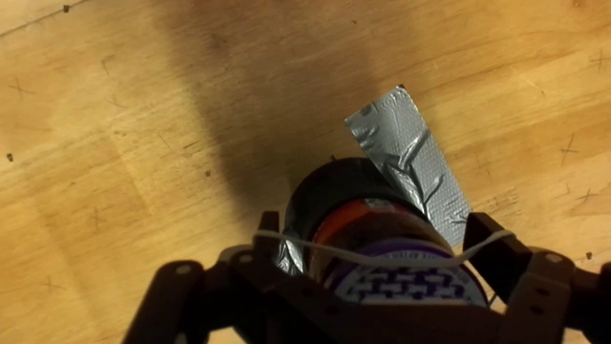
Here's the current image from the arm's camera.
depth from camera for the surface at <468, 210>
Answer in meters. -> 0.260
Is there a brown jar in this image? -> yes
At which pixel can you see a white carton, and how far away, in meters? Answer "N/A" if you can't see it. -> N/A
